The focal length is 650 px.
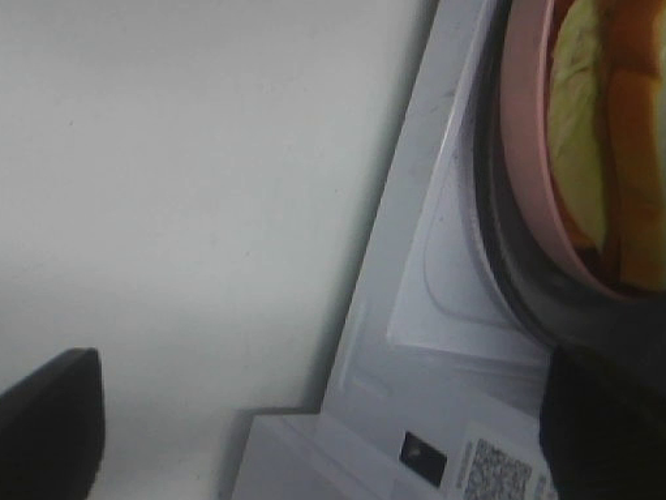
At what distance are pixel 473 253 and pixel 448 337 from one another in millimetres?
40

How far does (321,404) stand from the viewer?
32.3cm

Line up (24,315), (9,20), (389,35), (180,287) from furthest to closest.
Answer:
1. (389,35)
2. (180,287)
3. (24,315)
4. (9,20)

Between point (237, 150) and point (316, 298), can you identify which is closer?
point (237, 150)

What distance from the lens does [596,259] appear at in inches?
11.72

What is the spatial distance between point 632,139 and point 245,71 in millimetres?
162

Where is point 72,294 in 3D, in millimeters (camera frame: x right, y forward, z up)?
(-98, 246, -17)

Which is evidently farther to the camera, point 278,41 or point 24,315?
point 278,41

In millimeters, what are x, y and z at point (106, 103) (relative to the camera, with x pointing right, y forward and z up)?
(-84, 240, 54)

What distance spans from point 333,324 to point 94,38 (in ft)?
0.539

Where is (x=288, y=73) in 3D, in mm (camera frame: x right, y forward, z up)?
(-19, 280, 77)

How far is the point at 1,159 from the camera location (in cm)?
22.4

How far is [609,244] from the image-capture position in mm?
296

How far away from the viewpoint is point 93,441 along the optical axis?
114mm

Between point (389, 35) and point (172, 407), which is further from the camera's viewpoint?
point (389, 35)

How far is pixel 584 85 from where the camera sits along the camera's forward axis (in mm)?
270

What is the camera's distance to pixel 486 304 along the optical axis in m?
0.309

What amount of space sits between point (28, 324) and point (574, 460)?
199 millimetres

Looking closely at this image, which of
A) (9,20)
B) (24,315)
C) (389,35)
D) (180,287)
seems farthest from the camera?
(389,35)

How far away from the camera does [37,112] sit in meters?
0.228

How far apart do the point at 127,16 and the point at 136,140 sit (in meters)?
0.046

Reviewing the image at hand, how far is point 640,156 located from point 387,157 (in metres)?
0.111

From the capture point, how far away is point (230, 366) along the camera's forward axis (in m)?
0.291
